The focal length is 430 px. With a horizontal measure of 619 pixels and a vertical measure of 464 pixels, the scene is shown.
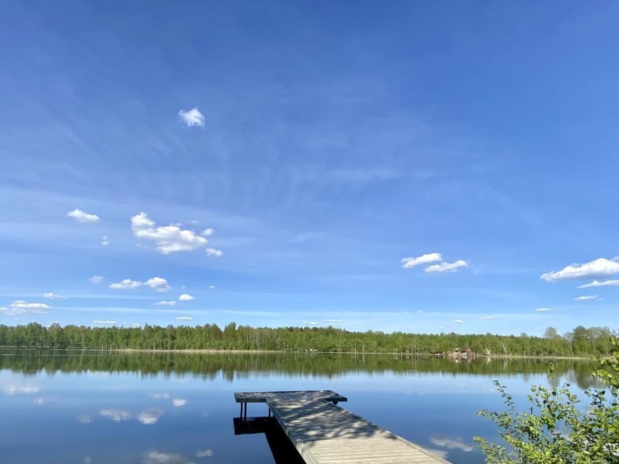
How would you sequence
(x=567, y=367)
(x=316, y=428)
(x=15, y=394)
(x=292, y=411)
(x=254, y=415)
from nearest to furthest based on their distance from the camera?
(x=316, y=428) → (x=292, y=411) → (x=254, y=415) → (x=15, y=394) → (x=567, y=367)

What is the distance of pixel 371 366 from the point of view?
65962 millimetres

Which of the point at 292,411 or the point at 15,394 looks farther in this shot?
the point at 15,394

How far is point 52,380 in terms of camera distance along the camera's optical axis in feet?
131

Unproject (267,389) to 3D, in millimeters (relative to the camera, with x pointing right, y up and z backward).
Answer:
(-3118, -11768, -32307)

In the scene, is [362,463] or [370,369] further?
[370,369]

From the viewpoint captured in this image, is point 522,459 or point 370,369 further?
point 370,369

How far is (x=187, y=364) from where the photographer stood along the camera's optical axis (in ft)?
213

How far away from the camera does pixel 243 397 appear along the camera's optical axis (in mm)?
20038

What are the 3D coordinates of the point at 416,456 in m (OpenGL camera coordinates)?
(2.48, -5.19, -9.99)

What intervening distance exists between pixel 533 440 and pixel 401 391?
107ft

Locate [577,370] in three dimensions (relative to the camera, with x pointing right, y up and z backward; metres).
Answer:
(39.81, -20.58, -63.98)

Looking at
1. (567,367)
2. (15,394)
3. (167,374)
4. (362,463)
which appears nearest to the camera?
(362,463)

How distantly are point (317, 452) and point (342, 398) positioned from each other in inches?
405

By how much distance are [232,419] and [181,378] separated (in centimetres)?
2228

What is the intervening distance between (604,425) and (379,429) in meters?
10.5

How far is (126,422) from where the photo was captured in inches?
820

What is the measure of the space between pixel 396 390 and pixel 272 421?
57.2 feet

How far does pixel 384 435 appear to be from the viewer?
12149 millimetres

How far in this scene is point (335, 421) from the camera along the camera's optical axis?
14382 mm

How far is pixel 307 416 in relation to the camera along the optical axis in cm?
1542

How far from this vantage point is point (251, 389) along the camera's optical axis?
108ft

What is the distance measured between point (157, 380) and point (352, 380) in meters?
18.6
